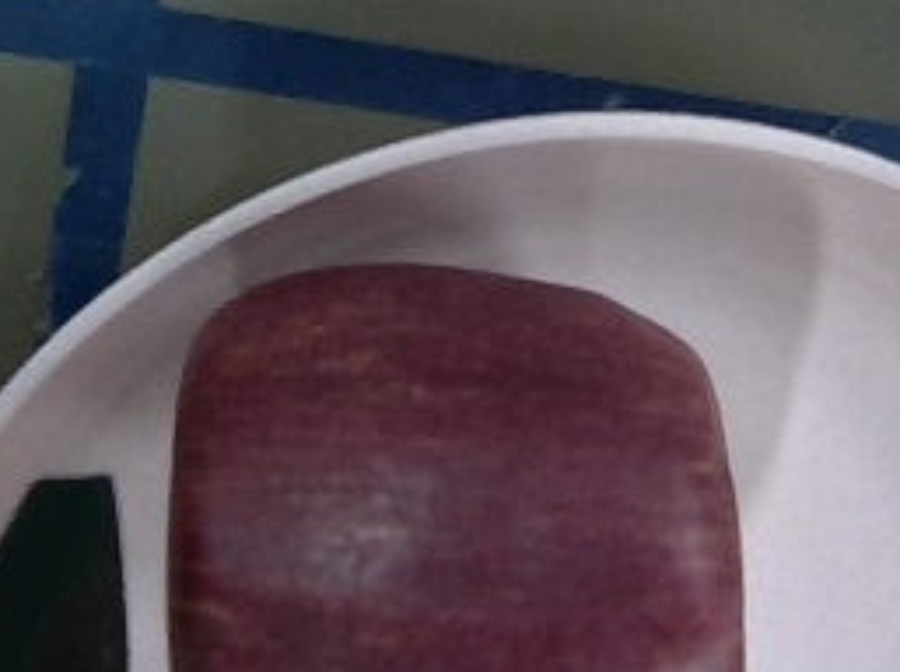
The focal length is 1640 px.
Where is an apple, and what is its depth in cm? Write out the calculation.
Pixel: (457, 540)
Edge pixels: (169, 595), (740, 595)
Span in the image = 740 - 169 = 571 px
Actual span ≈ 5.9 cm
Depth = focal length · actual span / span in the image = 1640 · 5.9 / 571 = 16.9 cm
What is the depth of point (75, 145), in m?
0.221
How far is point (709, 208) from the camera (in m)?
0.218
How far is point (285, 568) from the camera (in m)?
0.162
